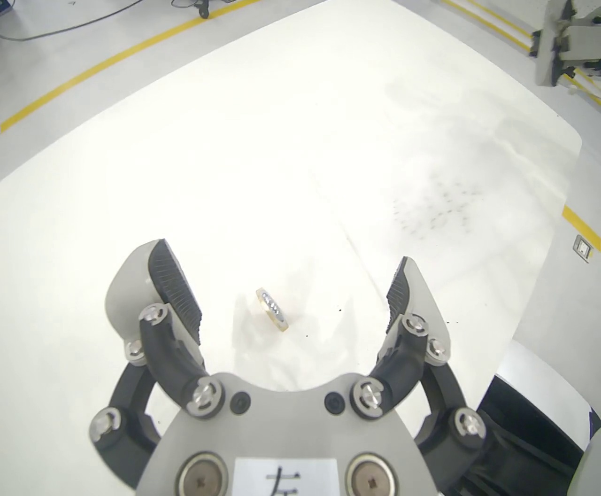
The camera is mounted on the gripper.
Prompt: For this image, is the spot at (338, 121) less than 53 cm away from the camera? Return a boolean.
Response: True

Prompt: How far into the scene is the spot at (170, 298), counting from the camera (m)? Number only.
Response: 0.086

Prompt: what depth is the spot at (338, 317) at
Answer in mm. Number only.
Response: 239

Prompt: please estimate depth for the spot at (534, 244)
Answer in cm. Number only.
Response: 28.6

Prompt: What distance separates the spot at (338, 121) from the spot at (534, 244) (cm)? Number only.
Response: 32.3

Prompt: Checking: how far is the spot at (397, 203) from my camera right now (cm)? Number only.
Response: 28.6

